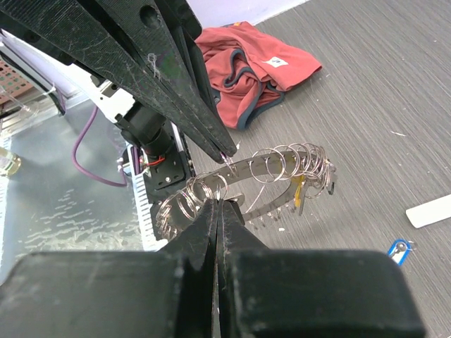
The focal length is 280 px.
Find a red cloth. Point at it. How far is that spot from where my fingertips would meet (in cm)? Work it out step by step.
Where the fingertips would meet: at (217, 205), depth ~ 14.9 cm
Red cloth: at (252, 67), depth ~ 55.1 cm
Forward = object depth - fingertip depth = 55.1 - 14.9 = 40.2 cm
Right of the fingertips ~ 6.4 cm
Down from the fingertips ~ -22.7 cm
Distance = sqrt(forward**2 + right**2 + down**2) = sqrt(40.2**2 + 6.4**2 + (-22.7)**2) = 46.6 cm
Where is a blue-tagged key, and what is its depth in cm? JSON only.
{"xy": [398, 253], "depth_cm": 41.0}
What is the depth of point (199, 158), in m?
0.578
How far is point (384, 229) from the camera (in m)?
0.431
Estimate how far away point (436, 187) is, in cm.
43.6
